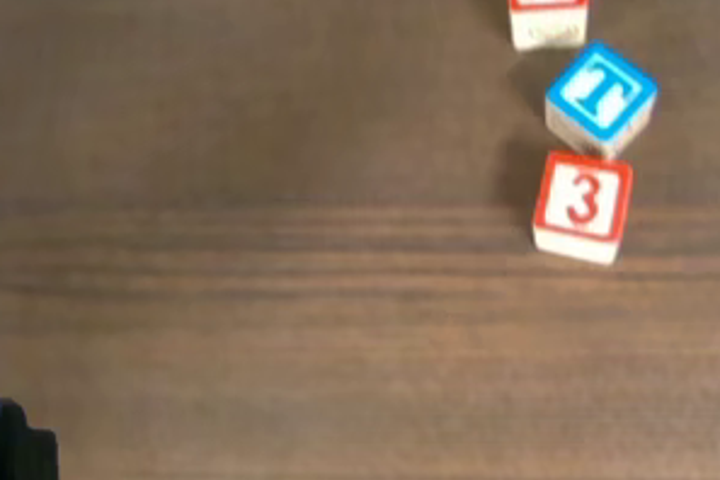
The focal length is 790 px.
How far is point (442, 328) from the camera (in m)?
0.304
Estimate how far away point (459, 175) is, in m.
0.323
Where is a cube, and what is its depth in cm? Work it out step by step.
Pixel: (587, 185)
Endpoints: (540, 199), (626, 216)
Size in pixels = √((626 − 540)² + (216 − 199)²) = 88 px
Actual size ≈ 3.0 cm
Depth = focal length × actual size ÷ size in pixels = 790 × 3.0 ÷ 88 = 26.9 cm
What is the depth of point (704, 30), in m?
0.328
